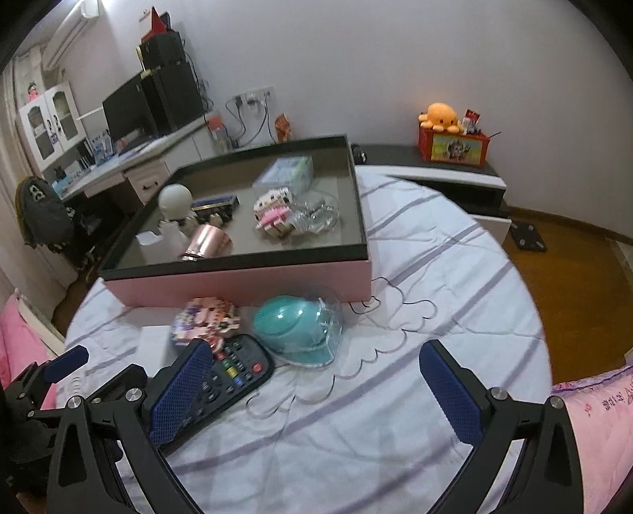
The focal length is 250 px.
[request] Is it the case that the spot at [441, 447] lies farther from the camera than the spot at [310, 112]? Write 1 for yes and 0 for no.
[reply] 0
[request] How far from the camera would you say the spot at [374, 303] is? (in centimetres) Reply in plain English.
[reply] The scene depth at the spot at [374, 303] is 19.3 cm.
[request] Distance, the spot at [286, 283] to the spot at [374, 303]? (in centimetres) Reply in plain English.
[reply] The direct distance between the spot at [286, 283] and the spot at [374, 303] works out to 7.1 cm.
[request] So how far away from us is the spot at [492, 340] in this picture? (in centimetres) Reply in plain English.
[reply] In camera coordinates, the spot at [492, 340] has a depth of 14.7 cm.
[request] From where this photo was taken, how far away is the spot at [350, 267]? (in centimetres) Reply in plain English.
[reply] In this image, the depth of the spot at [350, 267] is roughly 16.9 cm.
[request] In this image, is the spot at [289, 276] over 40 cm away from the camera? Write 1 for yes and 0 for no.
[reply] 0
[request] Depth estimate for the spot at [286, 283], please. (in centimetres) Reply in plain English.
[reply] The scene depth at the spot at [286, 283] is 18.4 cm.
